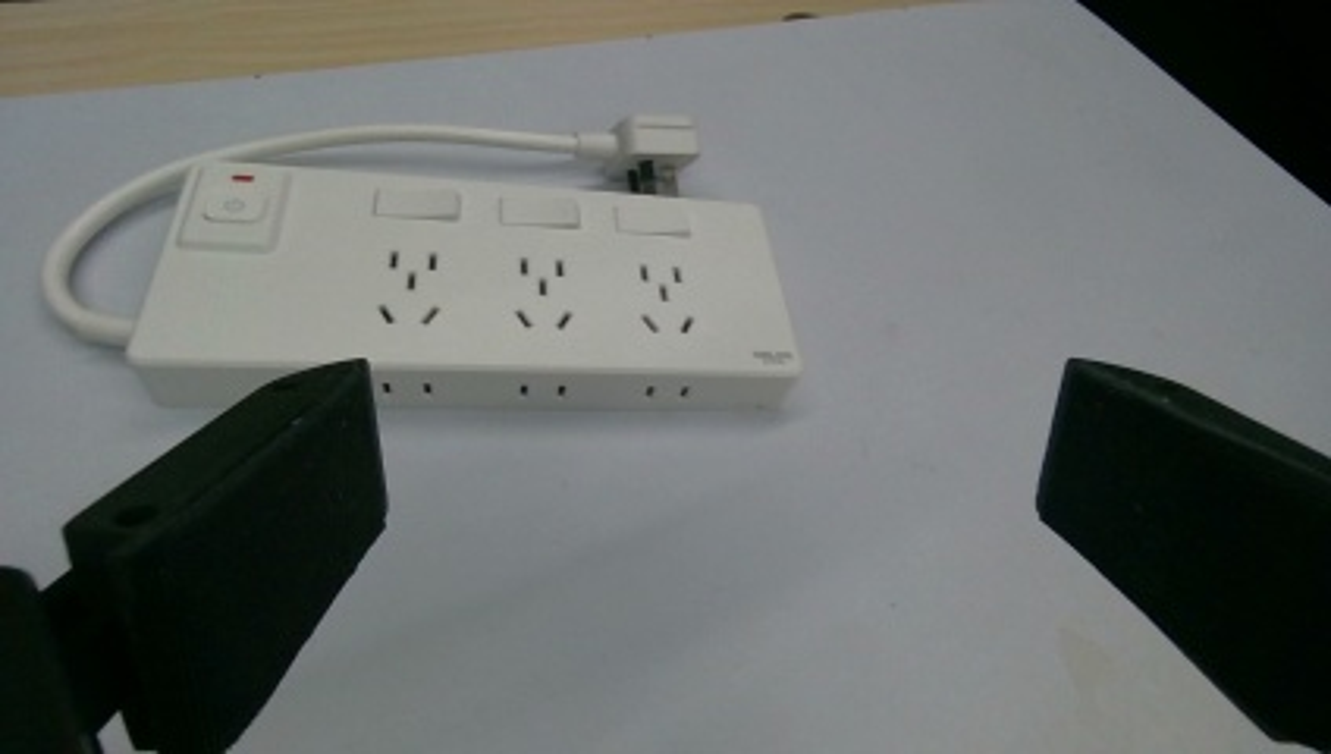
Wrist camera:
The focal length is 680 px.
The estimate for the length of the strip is 9.8 in.
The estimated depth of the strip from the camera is 8.9 in.
